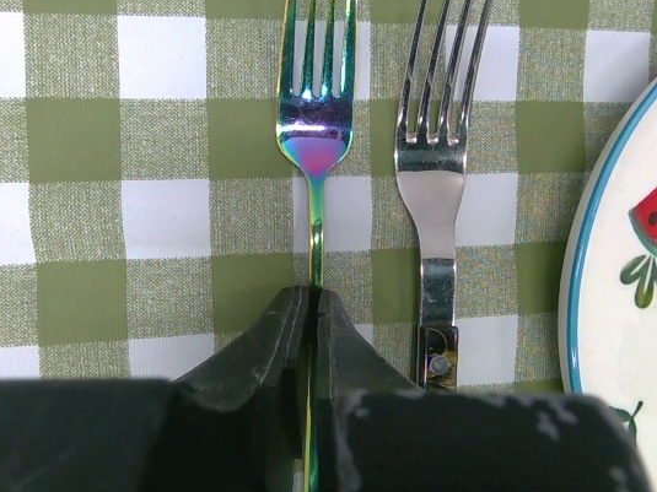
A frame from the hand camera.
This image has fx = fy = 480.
### How far does the camera sit from the plate at 656,264?
approximately 0.162 m

### How far does the camera sit from the silver fork at 435,178?
approximately 0.154 m

### How far does the camera sit from the rainbow fork at 316,129?
approximately 0.146 m

### How far does the camera sit from point 3,77?
approximately 0.134 m

### How far does the camera sit from point 114,103?
approximately 0.139 m

### How far does the camera sit from point 531,84?
approximately 0.158 m

### Find the depth of point 639,297.
approximately 0.162 m

### Which of point 92,169 or point 486,336 is the shorter distance from the camera?
point 92,169

